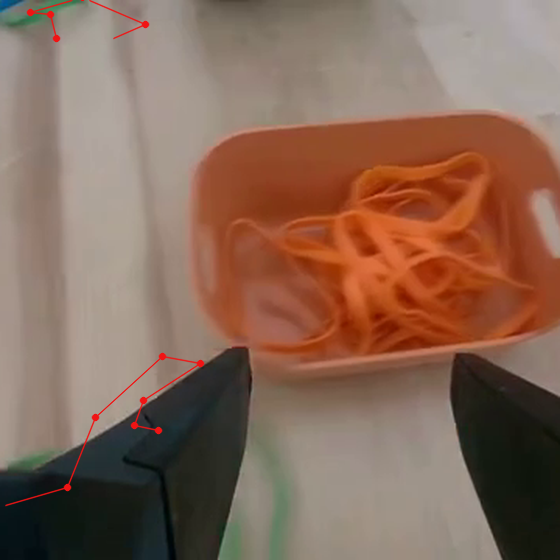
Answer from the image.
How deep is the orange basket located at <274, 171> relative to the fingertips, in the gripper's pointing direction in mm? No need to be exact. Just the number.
137

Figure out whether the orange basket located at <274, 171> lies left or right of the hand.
left

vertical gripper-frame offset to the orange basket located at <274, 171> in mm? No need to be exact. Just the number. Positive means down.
-22

